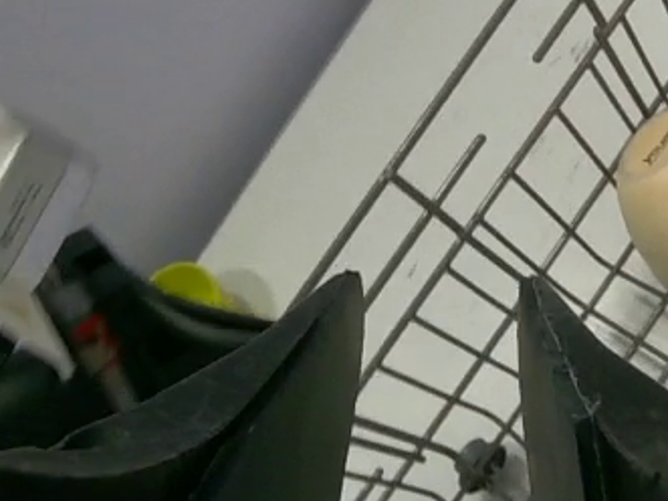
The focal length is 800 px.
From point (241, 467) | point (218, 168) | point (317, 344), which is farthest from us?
point (218, 168)

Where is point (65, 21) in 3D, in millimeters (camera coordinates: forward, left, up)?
(658, 210, 183)

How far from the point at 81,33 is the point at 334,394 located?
61.1 centimetres

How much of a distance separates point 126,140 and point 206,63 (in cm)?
9.9

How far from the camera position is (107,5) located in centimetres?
67.1

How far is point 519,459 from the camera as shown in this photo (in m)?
0.479

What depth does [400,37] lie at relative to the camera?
71.1 centimetres

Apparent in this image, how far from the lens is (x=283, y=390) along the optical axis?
0.095m

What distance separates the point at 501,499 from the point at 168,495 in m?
0.450

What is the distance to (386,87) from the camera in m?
0.696

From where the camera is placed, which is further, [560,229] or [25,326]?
[560,229]

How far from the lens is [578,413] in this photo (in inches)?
3.18

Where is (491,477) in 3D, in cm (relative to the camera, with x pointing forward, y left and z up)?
(48.4, -9.6, -13.8)

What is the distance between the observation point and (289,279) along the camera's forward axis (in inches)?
26.60

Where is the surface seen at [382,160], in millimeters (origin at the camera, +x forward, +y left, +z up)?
(665, -41, 75)

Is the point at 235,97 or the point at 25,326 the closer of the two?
the point at 25,326

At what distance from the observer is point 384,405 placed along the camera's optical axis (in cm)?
56.8

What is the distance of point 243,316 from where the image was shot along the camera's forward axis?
0.337 metres

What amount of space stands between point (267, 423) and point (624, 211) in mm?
351

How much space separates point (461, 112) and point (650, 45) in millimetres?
159

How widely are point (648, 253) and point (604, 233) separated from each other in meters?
0.126

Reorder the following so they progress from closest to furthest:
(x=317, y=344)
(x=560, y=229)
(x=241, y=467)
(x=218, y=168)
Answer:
1. (x=241, y=467)
2. (x=317, y=344)
3. (x=560, y=229)
4. (x=218, y=168)
